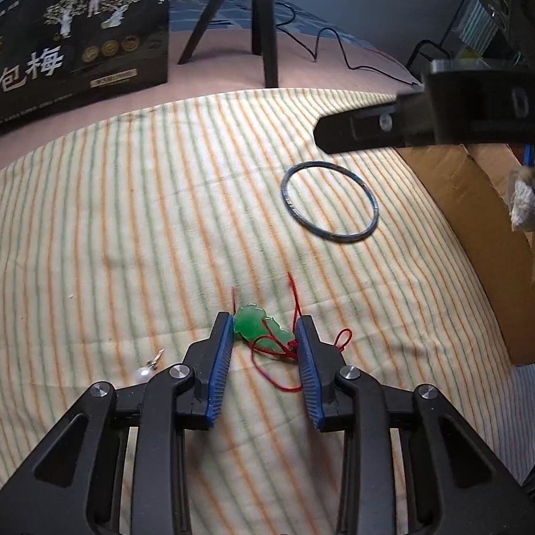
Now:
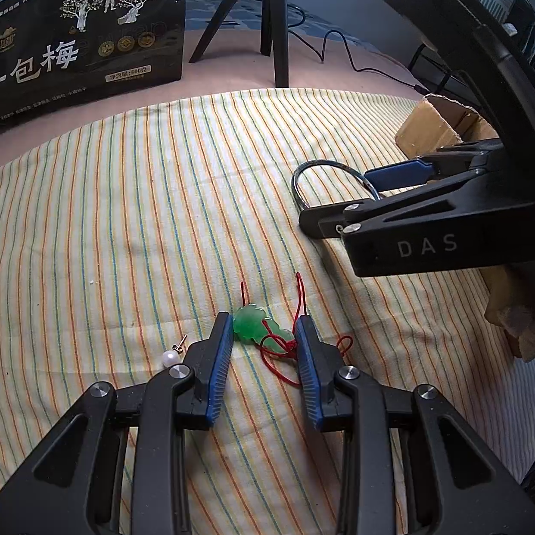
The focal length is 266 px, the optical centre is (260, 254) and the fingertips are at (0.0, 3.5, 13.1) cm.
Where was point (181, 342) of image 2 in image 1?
[156, 358]
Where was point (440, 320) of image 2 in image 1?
[433, 332]
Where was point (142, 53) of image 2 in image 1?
[126, 57]
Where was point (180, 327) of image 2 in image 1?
[156, 342]
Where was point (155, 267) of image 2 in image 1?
[132, 281]
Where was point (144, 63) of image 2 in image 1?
[129, 67]
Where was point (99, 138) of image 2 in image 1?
[82, 147]
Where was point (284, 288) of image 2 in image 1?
[264, 304]
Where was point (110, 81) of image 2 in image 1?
[96, 86]
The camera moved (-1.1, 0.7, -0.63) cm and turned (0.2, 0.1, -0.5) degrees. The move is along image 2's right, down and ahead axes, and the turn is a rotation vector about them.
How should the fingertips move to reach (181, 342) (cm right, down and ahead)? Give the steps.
Same point in image 1: (156, 358)
Lens distortion: too large to triangulate
Depth by eye ≈ 11.2 cm
Right of the camera ≈ -3.6 cm
Down from the camera ≈ 4.0 cm
From the fingertips = (right, down, depth) − fingertips = (-3.6, 4.0, 11.2) − (0.0, 3.5, 13.1) = (-3.6, 0.5, -1.9) cm
Between the fingers? maybe
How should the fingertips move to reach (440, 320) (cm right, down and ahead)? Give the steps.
Same point in image 1: (433, 332)
Lens distortion: too large to triangulate
Depth by eye ≈ 14.5 cm
Right of the camera ≈ 12.1 cm
Down from the camera ≈ 4.5 cm
From the fingertips = (right, down, depth) − fingertips = (12.1, 4.5, 14.5) − (0.0, 3.5, 13.1) = (12.1, 1.0, 1.4) cm
Between the fingers? no
